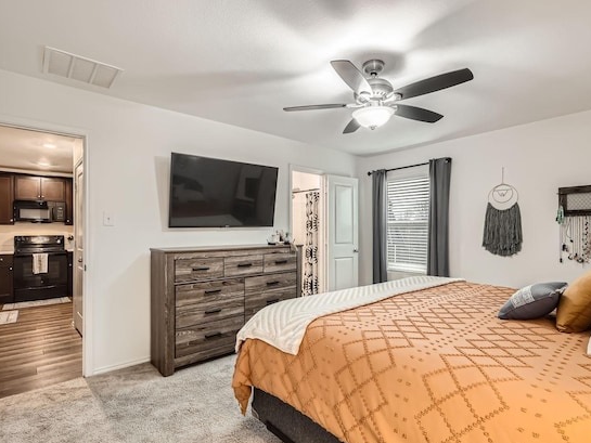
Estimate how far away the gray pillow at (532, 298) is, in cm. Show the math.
Endpoints: (497, 316), (567, 284)
Physical size: about 41.3 cm
Apparent size = sqrt((567 - 497)^2 + (316 - 284)^2) = 77 px
Focal length: about 340 px
Distance from the camera = focal length * physical size / apparent size = 340 * 41.3 / 77 = 182.4 cm
